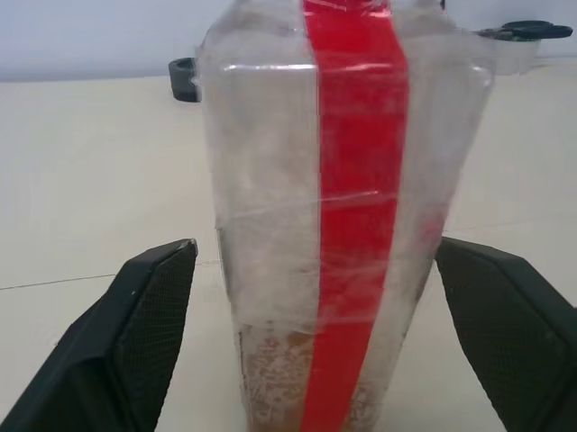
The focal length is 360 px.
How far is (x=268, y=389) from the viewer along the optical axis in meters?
0.092

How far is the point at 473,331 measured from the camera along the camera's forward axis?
78 millimetres

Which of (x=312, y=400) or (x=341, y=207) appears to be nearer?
(x=341, y=207)

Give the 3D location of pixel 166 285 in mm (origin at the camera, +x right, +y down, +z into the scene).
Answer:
(-26, 15, 77)

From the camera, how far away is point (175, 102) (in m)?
0.414

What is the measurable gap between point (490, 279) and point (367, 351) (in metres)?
0.031

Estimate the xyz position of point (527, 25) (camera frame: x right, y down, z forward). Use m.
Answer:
(0.347, -0.281, 0.509)

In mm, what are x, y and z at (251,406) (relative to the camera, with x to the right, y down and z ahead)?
(-11, 55, 103)

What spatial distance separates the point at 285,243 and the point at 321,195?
0.012m

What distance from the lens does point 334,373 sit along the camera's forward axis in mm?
86

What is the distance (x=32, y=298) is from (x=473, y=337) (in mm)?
207

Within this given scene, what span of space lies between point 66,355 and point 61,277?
168mm

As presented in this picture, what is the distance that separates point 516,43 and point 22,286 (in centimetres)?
60.7

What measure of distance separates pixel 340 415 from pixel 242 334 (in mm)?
41

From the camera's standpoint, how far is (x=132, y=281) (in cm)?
6.9

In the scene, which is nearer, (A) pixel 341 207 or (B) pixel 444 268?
(A) pixel 341 207

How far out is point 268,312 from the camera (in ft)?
0.247

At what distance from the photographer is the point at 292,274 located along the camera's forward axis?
70 millimetres

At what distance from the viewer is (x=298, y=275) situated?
70 mm

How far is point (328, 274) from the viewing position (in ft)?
0.229
